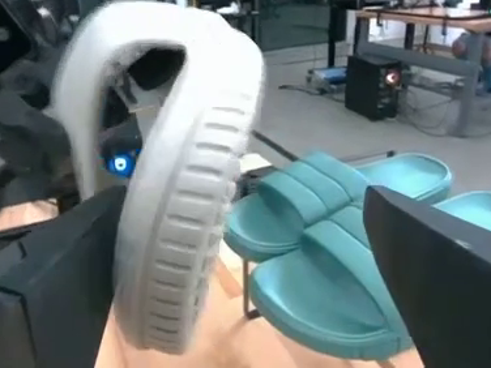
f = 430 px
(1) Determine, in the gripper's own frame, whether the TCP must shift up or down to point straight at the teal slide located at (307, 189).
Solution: down
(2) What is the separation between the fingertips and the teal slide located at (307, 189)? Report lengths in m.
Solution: 0.285 meters
